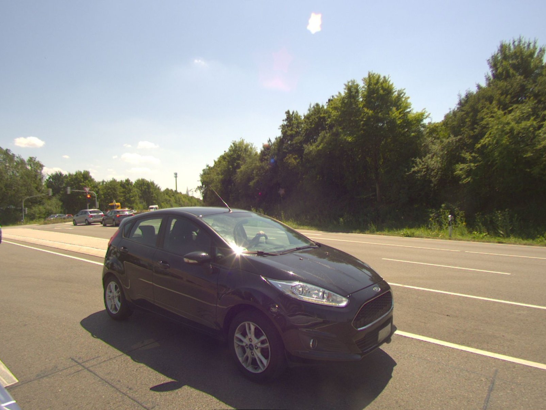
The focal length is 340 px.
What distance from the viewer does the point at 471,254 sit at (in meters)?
11.8

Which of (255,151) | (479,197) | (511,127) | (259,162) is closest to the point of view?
(511,127)

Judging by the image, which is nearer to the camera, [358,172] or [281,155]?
[358,172]

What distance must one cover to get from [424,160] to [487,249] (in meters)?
12.0

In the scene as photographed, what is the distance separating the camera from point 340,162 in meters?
28.2

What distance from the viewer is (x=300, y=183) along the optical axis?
115ft

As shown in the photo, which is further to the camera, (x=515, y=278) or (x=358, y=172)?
(x=358, y=172)

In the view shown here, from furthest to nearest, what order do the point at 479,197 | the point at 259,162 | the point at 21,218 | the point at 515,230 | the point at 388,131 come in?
1. the point at 21,218
2. the point at 259,162
3. the point at 388,131
4. the point at 479,197
5. the point at 515,230

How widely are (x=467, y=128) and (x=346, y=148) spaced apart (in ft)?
24.6

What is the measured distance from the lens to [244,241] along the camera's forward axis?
14.8 ft

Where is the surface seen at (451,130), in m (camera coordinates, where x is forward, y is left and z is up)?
(23.47, -11.84, 4.83)

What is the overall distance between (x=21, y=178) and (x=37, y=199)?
519 cm

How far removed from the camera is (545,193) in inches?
747

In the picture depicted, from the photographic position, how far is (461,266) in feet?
28.9

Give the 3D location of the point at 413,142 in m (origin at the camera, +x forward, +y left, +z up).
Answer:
(24.05, -9.59, 4.18)

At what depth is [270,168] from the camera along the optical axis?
36247mm

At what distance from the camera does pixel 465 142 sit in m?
21.1

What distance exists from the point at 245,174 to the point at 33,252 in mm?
29764

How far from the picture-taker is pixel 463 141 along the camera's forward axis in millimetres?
22902

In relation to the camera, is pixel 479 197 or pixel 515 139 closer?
pixel 515 139

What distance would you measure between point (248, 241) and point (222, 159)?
182ft

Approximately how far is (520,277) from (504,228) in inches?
390

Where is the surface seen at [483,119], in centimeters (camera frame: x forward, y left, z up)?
(2025, -1195, 472)
